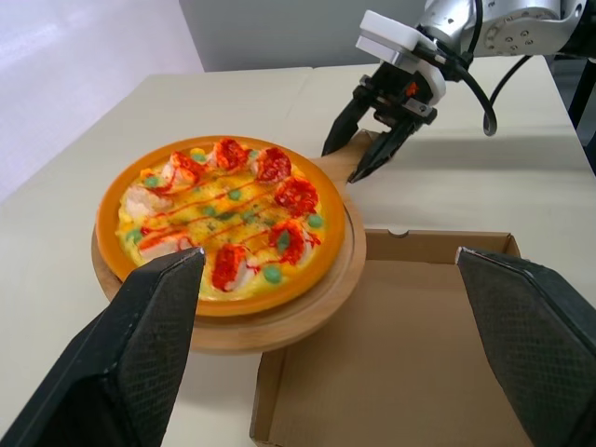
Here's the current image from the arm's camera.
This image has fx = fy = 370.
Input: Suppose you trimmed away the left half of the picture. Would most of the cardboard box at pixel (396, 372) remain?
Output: Yes
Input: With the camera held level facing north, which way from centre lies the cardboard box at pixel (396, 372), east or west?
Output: East
